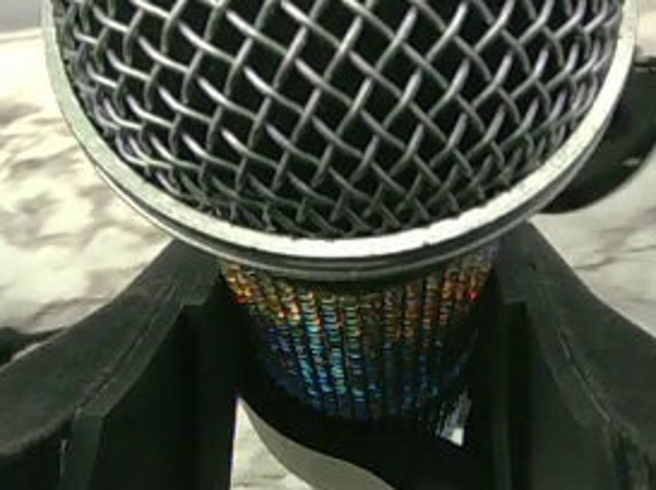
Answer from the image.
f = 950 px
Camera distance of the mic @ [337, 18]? about 69 mm
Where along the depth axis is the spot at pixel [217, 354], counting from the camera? about 112 mm
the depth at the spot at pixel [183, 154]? about 78 mm
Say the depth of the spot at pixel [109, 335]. about 100 mm
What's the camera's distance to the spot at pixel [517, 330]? about 100 mm
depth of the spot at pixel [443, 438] about 130 mm
